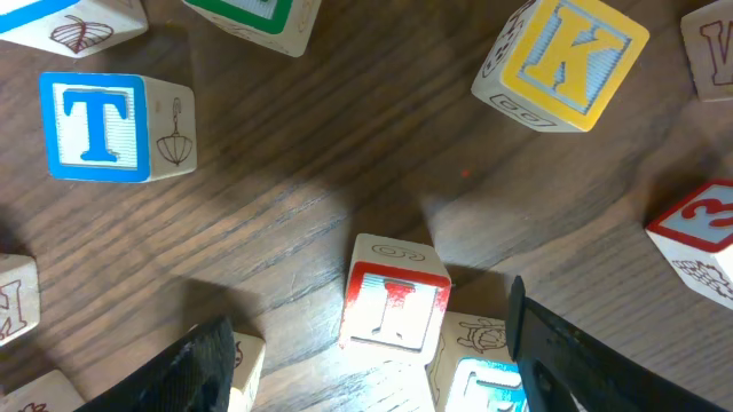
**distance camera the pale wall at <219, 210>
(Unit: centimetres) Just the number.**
can't see any pale wall

**Is a blue-printed cube in the frame? Return a boolean.**
true

**Q: distance between the point at <131, 326> and the point at <611, 92>? (Unit: centimetres) Just the number.**
18.6

